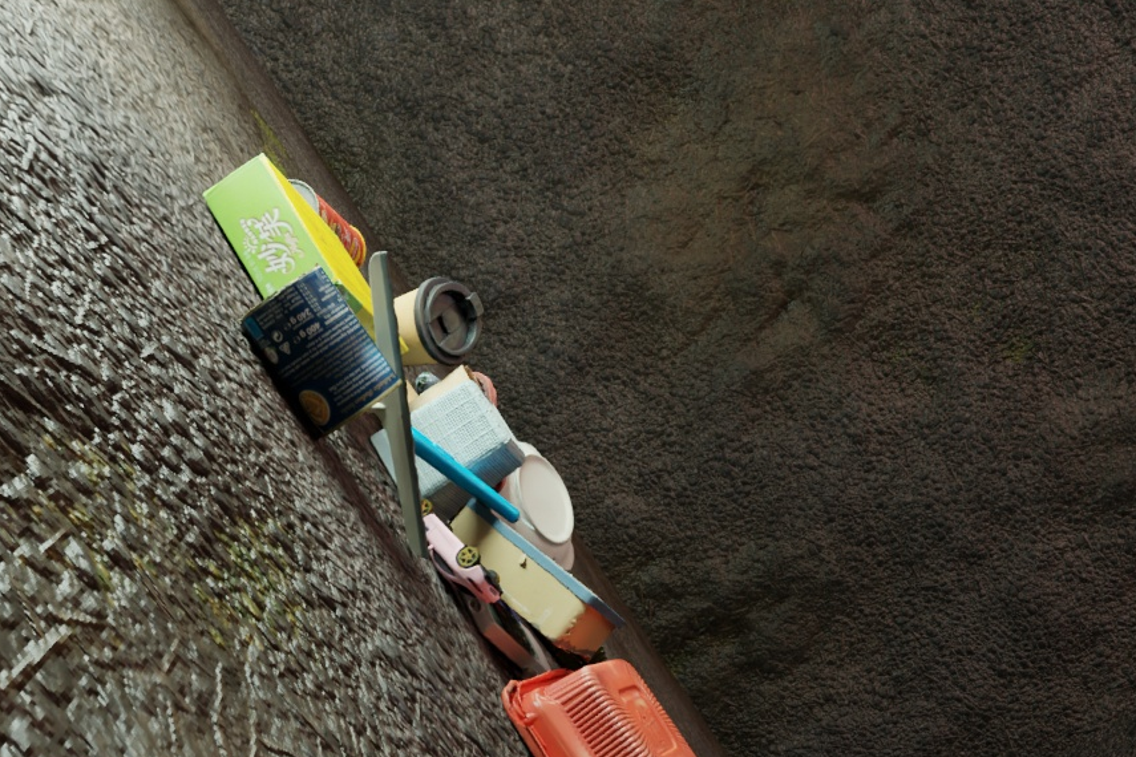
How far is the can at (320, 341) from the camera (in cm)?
92.0
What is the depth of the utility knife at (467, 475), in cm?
108.0
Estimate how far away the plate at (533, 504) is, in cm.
140.2
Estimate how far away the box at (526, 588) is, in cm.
108.7
